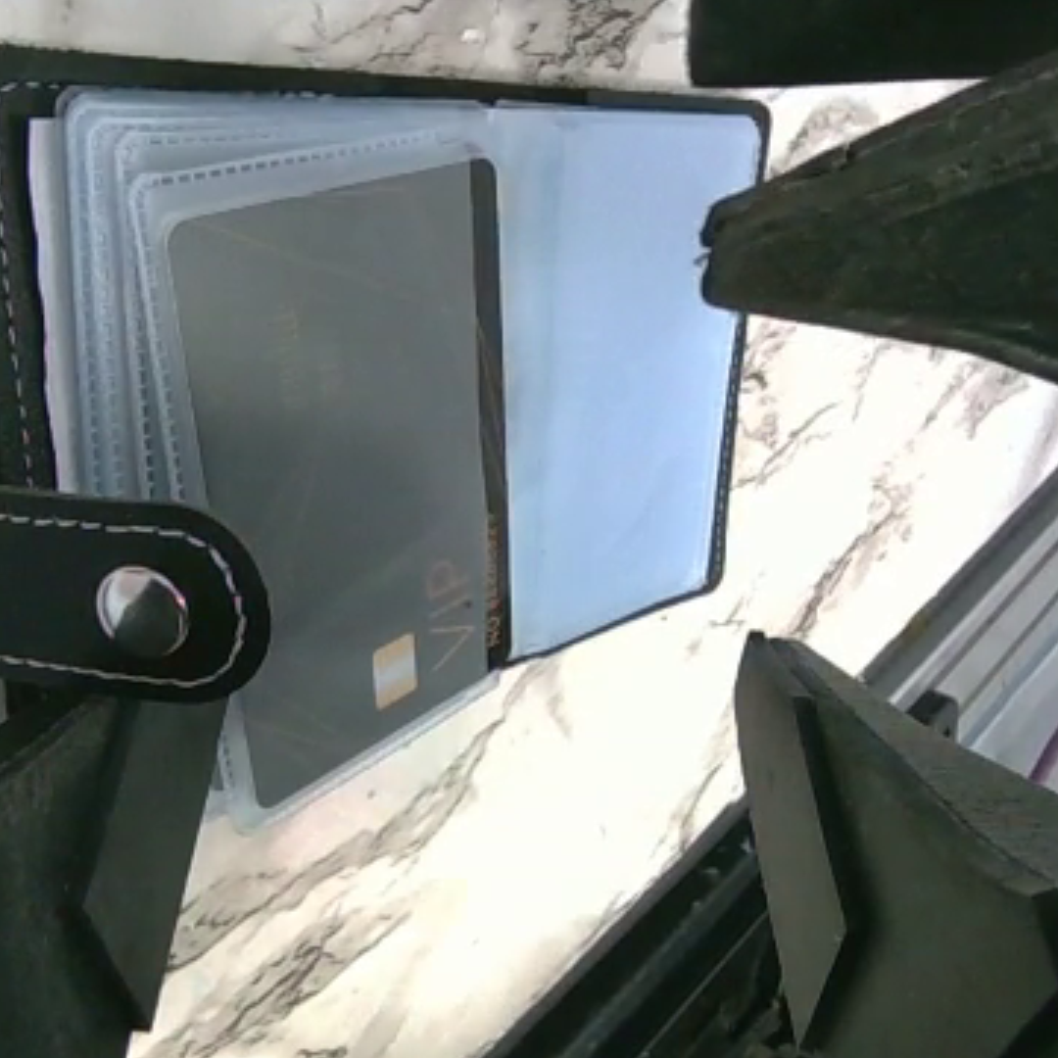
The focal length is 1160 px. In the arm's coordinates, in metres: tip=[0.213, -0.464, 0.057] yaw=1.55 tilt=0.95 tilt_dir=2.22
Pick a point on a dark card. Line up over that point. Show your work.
Dark card: at (342, 310)
Spot straight below the gripper: (337, 605)
Error right in the picture: about 0.002 m
Error up in the picture: about 0.042 m
Picture right, in the arm's axes = (cos(yaw), sin(yaw)) = (cos(1.55), sin(1.55)) = (0.021, 1.000)
Picture up, in the arm's axes = (-sin(yaw), cos(yaw)) = (-1.000, 0.021)
Move = error right * picture right + error up * picture up = 0.002 * (0.021, 1.000) + 0.042 * (-1.000, 0.021) = (-0.042, 0.003) m
New position = tip + move = (0.213, -0.464) + (-0.042, 0.003) = (0.171, -0.461) m
Length of the move = sqrt((-0.042)^2 + 0.003^2) = 0.042 m
Lined up already (within 0.02 m)? 0.042 >= 0.02, so no
